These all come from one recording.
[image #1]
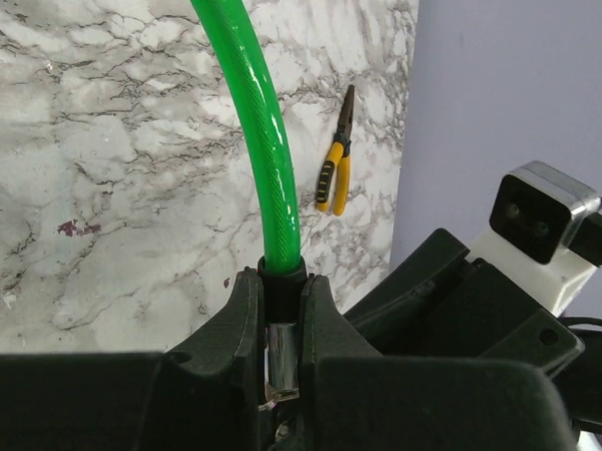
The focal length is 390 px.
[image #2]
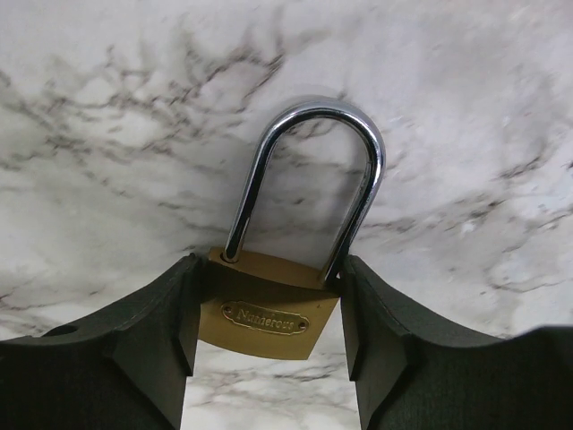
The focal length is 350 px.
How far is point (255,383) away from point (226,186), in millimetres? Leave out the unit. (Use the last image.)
121
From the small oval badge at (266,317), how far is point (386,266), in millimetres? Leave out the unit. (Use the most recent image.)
57
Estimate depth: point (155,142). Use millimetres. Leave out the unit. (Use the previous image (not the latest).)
268
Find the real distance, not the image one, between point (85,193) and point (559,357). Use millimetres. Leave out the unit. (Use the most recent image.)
148
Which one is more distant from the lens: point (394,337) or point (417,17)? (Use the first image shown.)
point (417,17)
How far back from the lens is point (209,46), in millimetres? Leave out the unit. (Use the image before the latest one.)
294
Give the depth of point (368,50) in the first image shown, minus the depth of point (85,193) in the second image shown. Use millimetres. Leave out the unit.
390
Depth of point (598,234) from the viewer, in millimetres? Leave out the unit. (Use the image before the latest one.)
182
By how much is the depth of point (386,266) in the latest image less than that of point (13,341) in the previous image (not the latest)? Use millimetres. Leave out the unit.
56
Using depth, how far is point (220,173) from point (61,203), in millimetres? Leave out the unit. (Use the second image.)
65
